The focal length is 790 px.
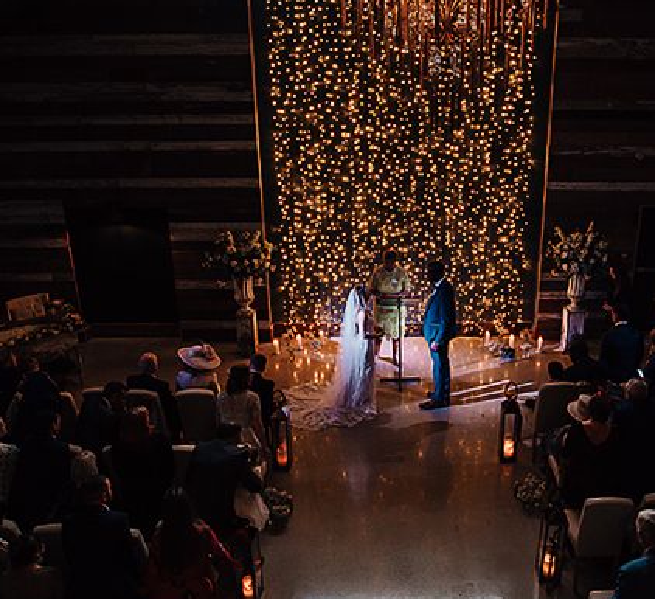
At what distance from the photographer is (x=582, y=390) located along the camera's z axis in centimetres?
720

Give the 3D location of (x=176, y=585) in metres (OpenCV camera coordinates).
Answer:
(-0.94, 1.77, 4.86)

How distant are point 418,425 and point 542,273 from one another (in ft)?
10.3

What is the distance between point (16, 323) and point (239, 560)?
5233 millimetres

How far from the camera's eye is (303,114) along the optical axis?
9830mm

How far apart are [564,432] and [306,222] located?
197 inches

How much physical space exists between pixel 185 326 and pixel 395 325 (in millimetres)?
3037

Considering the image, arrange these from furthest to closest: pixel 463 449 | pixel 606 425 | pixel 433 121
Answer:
pixel 433 121, pixel 463 449, pixel 606 425

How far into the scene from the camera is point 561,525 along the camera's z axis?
5972 mm

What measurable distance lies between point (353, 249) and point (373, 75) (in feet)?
7.25

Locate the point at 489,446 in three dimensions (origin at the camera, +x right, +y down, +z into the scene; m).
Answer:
(1.63, 1.48, 8.06)

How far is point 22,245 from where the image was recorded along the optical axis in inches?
412

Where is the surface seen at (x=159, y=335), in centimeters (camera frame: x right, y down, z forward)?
(-236, 51, 1098)

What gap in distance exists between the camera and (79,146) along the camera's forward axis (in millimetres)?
9996

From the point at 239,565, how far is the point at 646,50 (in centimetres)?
766

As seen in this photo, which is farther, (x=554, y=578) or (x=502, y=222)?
(x=502, y=222)

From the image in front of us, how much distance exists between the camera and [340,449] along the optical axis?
8.04 meters

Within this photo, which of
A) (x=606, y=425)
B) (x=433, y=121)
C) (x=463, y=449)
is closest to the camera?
(x=606, y=425)

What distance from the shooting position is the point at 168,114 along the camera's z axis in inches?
388

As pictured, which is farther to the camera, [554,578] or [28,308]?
[28,308]

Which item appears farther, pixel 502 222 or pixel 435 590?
pixel 502 222

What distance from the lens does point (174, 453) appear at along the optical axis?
621 cm

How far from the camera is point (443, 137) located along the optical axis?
9.92 meters
